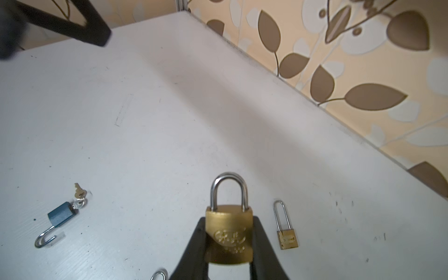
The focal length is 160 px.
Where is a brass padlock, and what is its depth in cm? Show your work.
Location: (229, 220)
Edges: (205, 218), (252, 218)
Size in pixels = 252 - 205 = 47 px
Real size ≈ 2.4 cm
Distance = focal length * real size / size in pixels = 160 * 2.4 / 47 = 8.2 cm
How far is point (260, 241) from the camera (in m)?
0.07
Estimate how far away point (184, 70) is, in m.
0.46
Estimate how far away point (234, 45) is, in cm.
60.5
